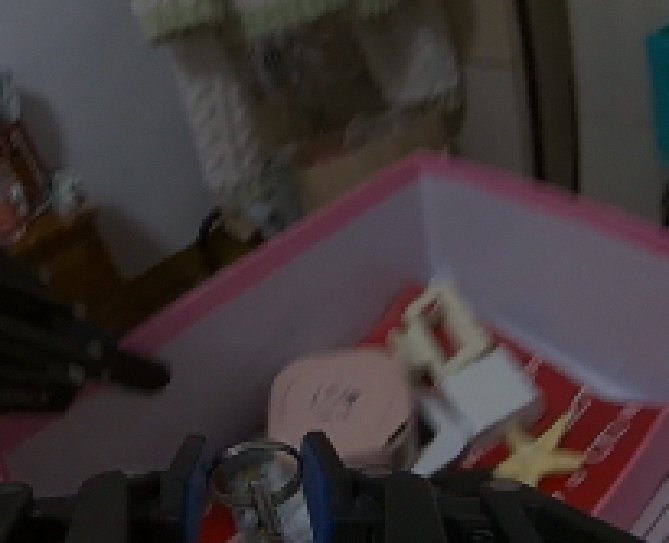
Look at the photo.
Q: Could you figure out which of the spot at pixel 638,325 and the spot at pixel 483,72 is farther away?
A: The spot at pixel 483,72.
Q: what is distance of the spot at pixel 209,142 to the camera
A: 996mm.
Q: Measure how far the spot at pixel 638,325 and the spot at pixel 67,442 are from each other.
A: 292mm.
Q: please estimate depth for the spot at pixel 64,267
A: 1086mm.
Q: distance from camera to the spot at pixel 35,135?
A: 1289mm.
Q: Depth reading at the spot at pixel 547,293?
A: 320mm.
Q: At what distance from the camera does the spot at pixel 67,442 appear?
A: 251mm.
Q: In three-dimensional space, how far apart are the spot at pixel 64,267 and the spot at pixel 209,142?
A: 397mm.
